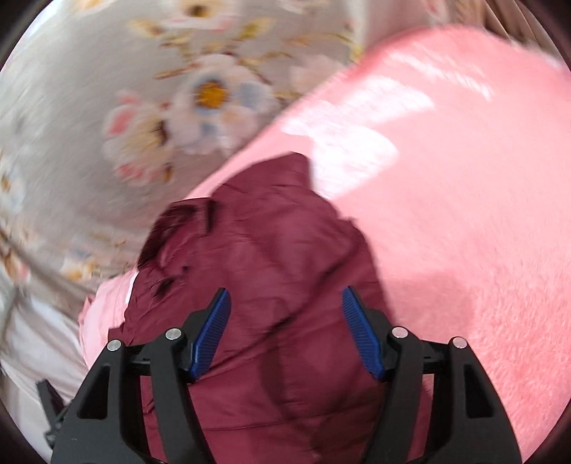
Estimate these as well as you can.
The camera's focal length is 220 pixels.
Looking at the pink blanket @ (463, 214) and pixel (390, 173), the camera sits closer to the pink blanket @ (463, 214).
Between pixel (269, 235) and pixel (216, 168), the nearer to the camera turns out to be pixel (269, 235).
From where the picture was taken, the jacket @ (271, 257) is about 0.21 meters away.
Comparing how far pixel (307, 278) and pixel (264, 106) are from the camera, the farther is pixel (264, 106).
